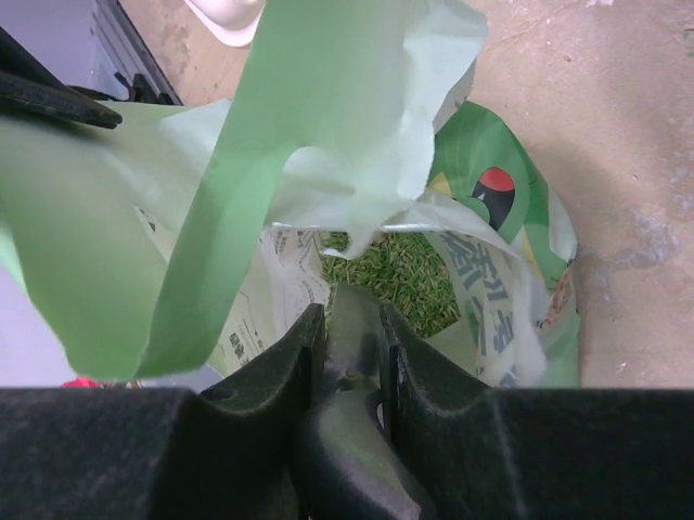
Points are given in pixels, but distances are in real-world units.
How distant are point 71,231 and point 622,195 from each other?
0.263m

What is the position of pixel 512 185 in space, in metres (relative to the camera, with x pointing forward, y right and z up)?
(0.206, 0.077, 0.039)

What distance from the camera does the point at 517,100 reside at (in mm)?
271

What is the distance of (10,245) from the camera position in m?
0.096

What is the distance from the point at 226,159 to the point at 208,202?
0.49 inches

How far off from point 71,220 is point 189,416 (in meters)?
0.093

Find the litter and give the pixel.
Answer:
(396, 276)

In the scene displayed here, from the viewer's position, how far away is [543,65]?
0.257m

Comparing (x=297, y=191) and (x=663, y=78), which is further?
(x=663, y=78)

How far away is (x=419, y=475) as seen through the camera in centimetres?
6.8

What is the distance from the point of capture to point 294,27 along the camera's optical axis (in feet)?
0.376

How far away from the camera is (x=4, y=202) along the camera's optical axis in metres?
0.099

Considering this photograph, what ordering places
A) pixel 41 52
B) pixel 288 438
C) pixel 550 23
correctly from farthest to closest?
pixel 41 52, pixel 550 23, pixel 288 438

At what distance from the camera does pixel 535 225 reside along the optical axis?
0.667ft

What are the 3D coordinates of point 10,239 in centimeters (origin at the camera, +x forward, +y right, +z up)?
(9.7, -7.9, 0.6)

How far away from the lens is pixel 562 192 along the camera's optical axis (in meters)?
0.263

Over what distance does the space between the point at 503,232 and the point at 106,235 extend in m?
0.165

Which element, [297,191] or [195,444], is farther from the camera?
[297,191]
